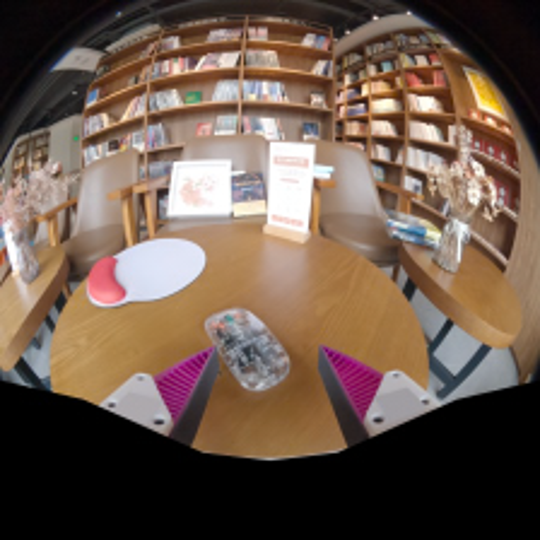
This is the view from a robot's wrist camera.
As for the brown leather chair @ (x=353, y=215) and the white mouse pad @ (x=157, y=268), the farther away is the brown leather chair.
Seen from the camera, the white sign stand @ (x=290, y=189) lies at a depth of 0.441 m.
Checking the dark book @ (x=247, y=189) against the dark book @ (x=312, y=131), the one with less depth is the dark book @ (x=247, y=189).
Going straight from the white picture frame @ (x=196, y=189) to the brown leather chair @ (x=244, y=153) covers 0.318 m.
